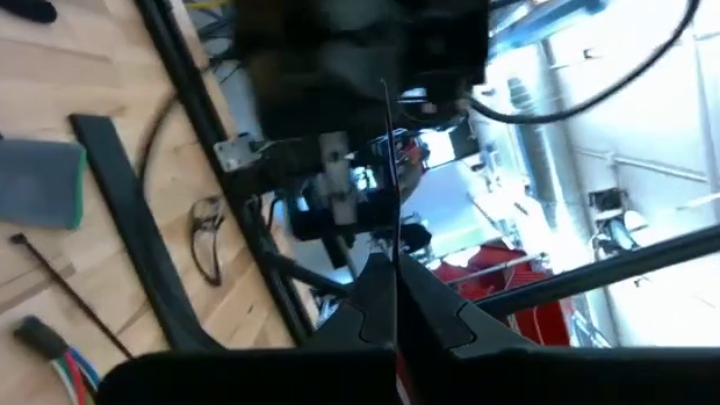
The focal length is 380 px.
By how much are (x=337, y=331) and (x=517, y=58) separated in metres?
4.987

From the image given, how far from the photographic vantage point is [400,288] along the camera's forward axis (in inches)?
3.40

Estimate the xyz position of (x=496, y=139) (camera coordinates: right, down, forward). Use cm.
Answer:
(165.1, -75.8, 455.5)

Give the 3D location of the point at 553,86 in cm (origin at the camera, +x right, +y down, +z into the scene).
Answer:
(209.7, -125.9, 406.6)

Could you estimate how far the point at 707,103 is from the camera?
2502 mm

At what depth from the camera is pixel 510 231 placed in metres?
4.426

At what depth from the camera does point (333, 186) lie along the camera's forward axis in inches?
7.24

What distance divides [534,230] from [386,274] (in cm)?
473.2

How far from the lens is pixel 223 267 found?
584 millimetres

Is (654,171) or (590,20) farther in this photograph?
(654,171)

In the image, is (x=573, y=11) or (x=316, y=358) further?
(x=573, y=11)

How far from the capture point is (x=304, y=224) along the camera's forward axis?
197 mm

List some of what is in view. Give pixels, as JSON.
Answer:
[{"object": "thin black strip", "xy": [394, 171]}]

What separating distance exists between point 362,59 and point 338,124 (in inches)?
1.08

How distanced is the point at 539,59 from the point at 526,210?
168.7 cm

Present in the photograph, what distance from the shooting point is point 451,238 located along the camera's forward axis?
4.430m

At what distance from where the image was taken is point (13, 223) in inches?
11.88

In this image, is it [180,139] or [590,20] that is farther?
[590,20]
